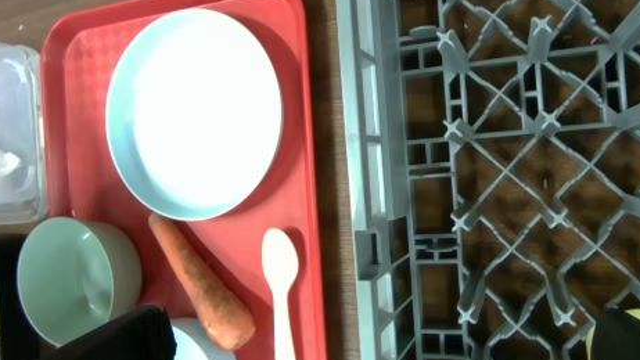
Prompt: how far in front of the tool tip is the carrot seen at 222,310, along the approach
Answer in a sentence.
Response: The approach depth from the fingertips to the carrot seen at 222,310 is about 0.214 m.

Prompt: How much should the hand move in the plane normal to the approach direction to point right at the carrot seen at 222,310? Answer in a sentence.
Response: The sideways and vertical offset from the gripper's axis to the carrot seen at 222,310 is 0.131 m left and 0.194 m down.

